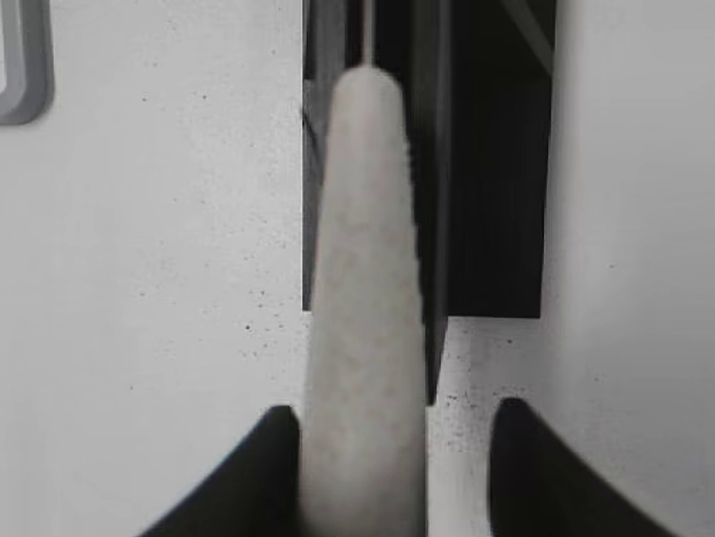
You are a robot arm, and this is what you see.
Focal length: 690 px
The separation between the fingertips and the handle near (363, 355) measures 4.0 cm.
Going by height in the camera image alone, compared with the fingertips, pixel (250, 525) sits lower.
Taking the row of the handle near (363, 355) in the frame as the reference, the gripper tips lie below it.
